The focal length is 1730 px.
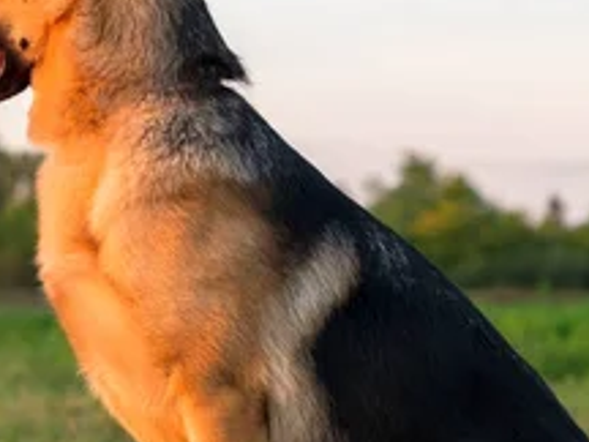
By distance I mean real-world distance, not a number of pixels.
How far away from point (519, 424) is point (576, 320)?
13648 mm

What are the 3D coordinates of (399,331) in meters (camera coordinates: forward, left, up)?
(4.87, -0.29, -0.31)

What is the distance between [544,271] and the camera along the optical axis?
45.5 meters

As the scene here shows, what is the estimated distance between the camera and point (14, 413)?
12708mm

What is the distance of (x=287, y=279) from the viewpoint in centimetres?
475

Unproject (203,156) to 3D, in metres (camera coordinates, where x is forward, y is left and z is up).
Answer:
(4.77, 0.25, 0.18)

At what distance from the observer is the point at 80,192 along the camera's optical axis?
4.88 metres

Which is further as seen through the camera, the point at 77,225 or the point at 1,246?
the point at 1,246

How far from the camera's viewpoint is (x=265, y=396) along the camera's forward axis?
4.72 metres

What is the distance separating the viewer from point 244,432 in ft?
15.3

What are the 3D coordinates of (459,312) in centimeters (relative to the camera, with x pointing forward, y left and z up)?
(501, -47, -26)

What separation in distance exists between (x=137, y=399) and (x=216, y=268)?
0.45 metres

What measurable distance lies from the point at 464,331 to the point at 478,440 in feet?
1.06

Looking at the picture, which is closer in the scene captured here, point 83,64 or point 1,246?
point 83,64

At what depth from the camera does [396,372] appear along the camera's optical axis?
4.84 m

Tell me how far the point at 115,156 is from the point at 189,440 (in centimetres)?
82

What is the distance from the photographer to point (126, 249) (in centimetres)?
471

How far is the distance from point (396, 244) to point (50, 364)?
42.4 ft

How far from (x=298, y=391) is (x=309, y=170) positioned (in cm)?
66

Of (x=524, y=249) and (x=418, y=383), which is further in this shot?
(x=524, y=249)

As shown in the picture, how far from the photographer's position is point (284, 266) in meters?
4.76
